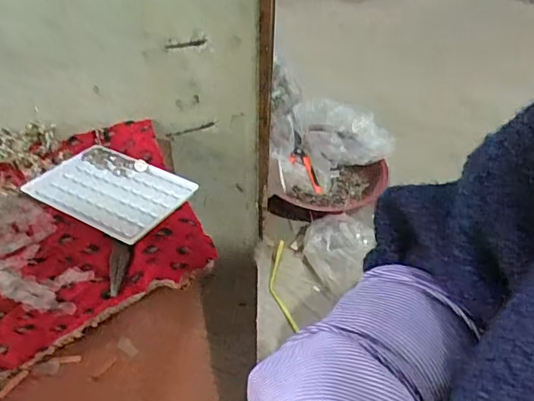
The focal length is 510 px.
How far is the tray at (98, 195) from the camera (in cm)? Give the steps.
Edges: (20, 190), (198, 186)
Physical size ~ 16.3 cm
Size in the image = sqrt((198 - 20)**2 + (190 - 186)**2) = 178 px
Distance = focal length * physical size / size in the image = 510 * 16.3 / 178 = 46.7 cm
